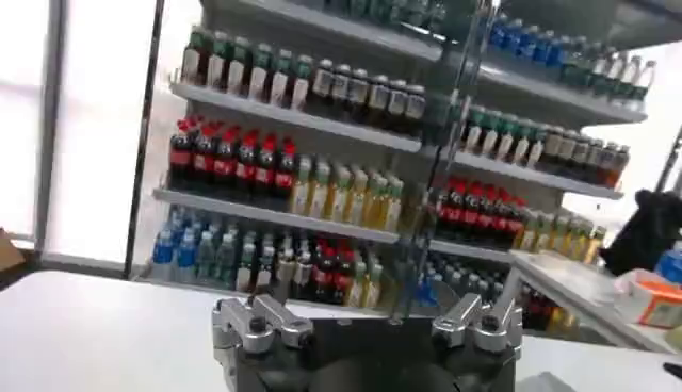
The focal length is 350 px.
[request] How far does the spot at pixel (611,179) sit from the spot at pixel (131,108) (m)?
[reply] 2.23 meters
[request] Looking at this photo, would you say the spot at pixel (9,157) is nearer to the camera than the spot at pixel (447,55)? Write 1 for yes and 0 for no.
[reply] 0
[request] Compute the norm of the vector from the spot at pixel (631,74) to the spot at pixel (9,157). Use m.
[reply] 2.80 meters
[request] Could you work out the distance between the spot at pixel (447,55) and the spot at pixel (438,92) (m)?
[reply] 0.13 meters
